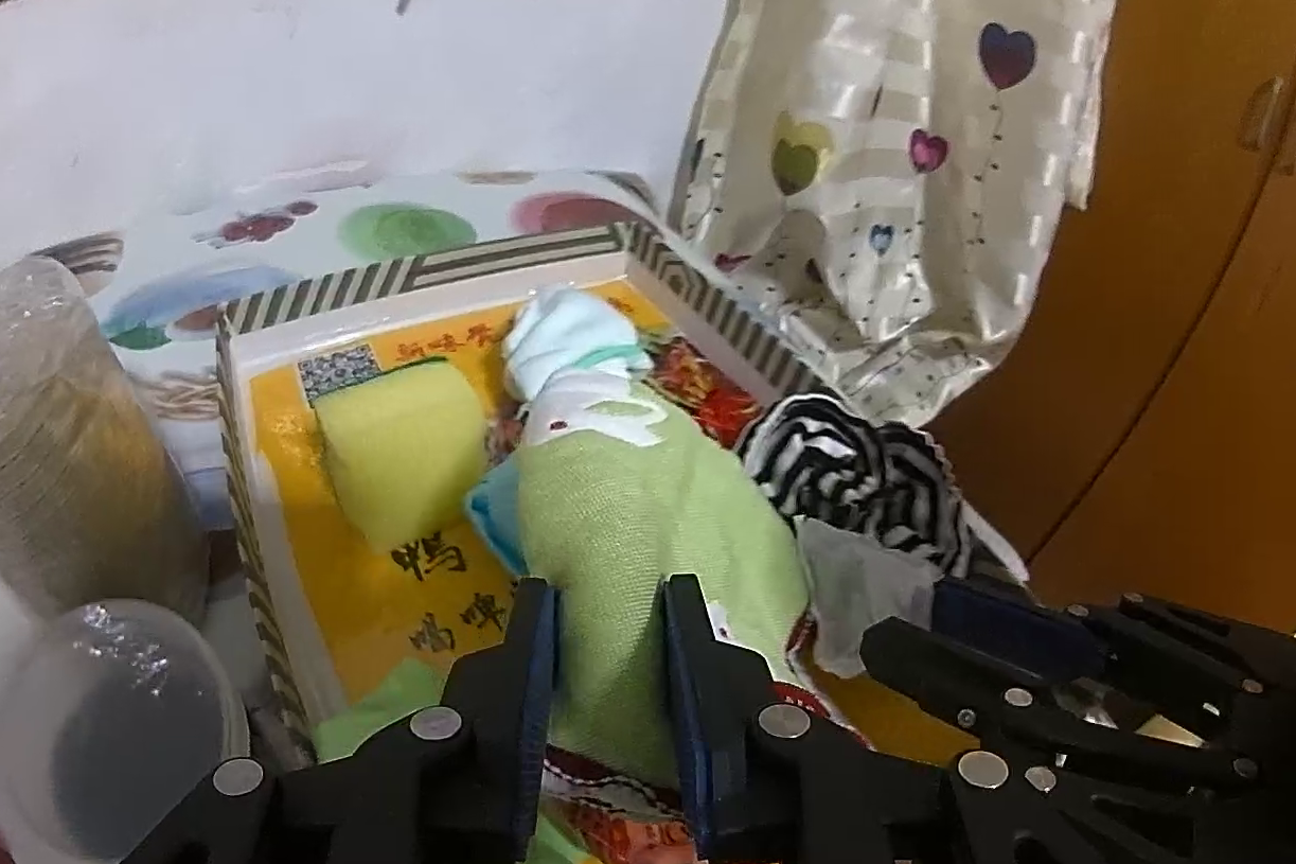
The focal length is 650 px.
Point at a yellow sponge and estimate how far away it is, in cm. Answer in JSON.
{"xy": [402, 451], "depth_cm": 19.1}
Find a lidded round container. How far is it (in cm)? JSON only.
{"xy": [121, 726], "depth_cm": 10.5}
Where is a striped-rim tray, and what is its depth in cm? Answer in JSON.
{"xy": [248, 387], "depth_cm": 26.8}
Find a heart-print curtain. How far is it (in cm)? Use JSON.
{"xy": [926, 80], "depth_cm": 53.5}
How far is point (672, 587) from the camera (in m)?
0.112
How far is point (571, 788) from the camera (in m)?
0.108
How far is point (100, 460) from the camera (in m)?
0.134
